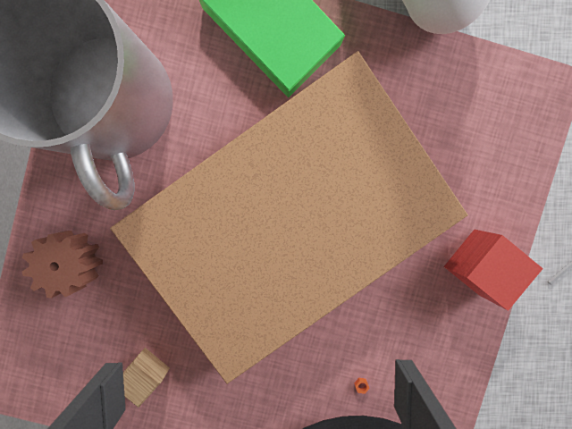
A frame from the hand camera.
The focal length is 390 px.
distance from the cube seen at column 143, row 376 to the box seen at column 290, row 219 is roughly 15 cm
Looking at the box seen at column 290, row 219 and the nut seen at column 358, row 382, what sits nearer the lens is the box.
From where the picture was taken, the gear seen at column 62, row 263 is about 26 cm away.
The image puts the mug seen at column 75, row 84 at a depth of 27 cm.
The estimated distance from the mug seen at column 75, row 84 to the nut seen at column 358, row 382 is 30 cm.
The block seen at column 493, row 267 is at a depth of 26 cm.
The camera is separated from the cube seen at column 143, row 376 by 27 cm.
